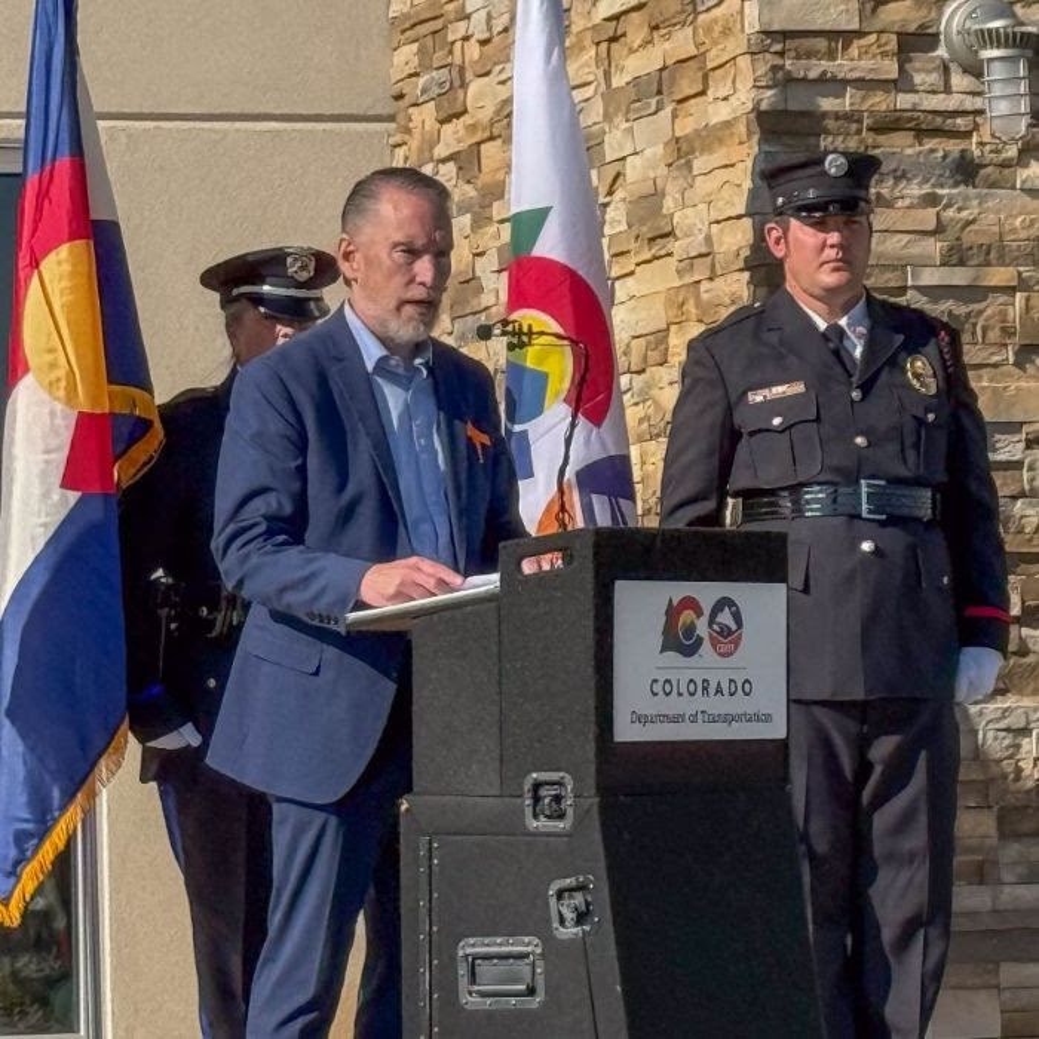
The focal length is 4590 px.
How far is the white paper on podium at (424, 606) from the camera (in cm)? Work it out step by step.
Edge pixels: (346, 630), (500, 584)
Actual span ≈ 23.0 cm
Span in the image = sqrt((500 - 346)^2 + (630 - 584)^2) = 161 px
Depth = focal length * actual span / span in the image = 4590 * 23.0 / 161 = 655.7 cm
